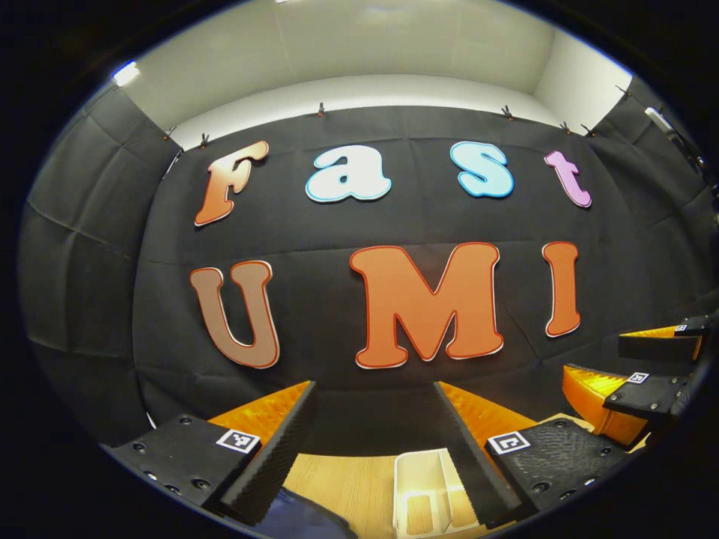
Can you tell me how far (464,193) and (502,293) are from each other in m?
0.321

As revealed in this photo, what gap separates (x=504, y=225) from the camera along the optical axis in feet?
1.780

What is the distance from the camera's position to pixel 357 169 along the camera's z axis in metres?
0.634

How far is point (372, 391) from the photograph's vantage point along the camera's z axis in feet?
1.674

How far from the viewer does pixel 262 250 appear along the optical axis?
0.590 m

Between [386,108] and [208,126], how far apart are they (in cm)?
92.3

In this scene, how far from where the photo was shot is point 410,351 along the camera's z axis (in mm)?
504

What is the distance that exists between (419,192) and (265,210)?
1.402 ft

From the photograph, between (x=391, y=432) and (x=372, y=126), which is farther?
(x=372, y=126)

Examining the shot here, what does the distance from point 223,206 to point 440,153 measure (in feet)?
2.291

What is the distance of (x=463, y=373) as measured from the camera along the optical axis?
0.486m

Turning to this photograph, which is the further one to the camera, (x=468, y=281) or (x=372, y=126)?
(x=372, y=126)

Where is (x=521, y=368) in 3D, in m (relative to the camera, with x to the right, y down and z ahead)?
(0.412, 0.289, 0.460)

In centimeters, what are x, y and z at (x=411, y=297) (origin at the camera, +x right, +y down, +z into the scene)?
(11.7, 7.2, 52.4)

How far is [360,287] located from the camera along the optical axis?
21.54 inches

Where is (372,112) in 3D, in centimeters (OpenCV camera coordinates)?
(3.8, -66.1, 70.9)

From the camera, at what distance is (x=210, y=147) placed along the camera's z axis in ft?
2.447

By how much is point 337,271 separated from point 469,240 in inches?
13.06

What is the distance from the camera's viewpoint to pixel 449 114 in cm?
69.0

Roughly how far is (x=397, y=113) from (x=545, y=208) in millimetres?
637
